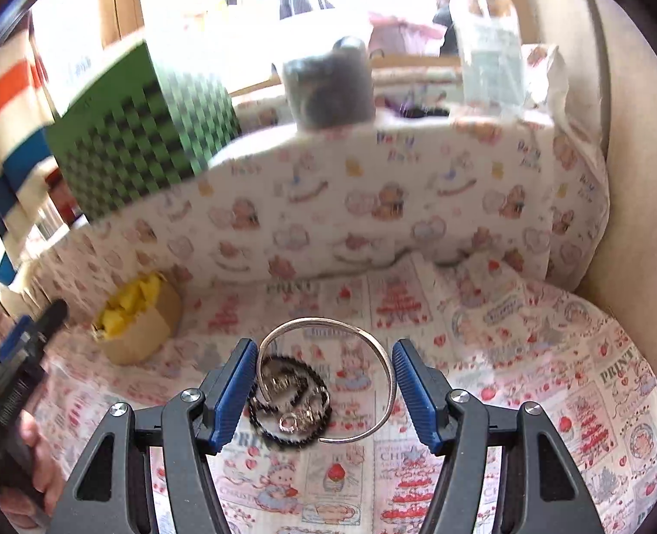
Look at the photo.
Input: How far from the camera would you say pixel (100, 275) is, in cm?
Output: 30.2
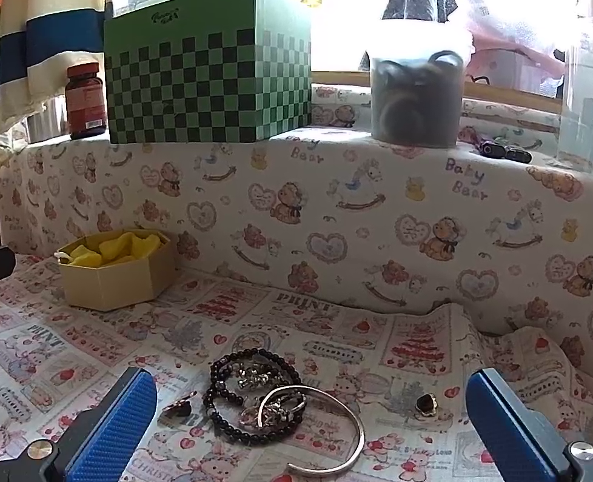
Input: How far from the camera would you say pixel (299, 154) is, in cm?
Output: 30.4
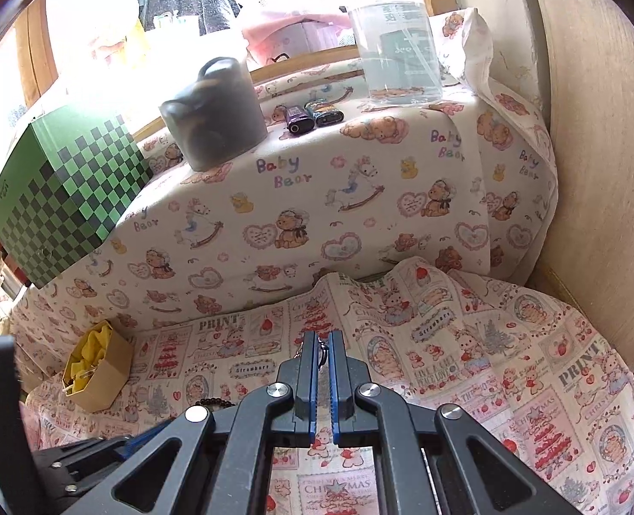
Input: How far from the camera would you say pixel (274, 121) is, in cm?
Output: 24.6
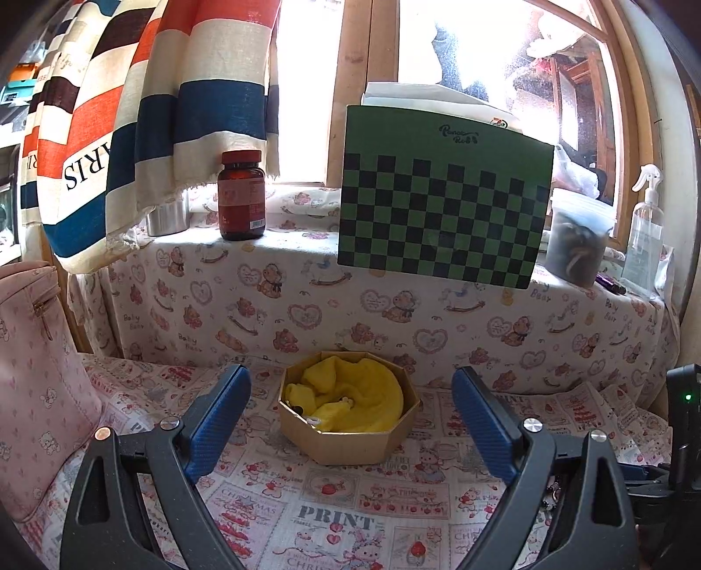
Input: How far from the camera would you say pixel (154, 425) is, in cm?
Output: 18.9
